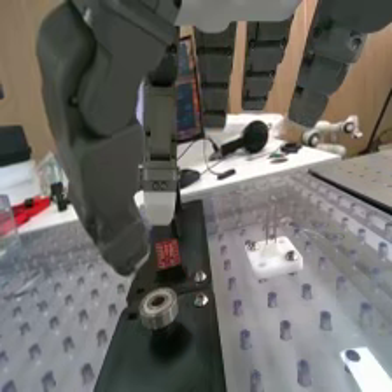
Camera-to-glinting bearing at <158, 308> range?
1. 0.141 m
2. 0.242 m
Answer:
1. 0.141 m
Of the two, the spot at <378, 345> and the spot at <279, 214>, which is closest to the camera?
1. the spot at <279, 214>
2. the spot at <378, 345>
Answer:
2. the spot at <378, 345>
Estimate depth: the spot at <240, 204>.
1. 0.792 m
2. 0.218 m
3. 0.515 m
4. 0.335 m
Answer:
4. 0.335 m
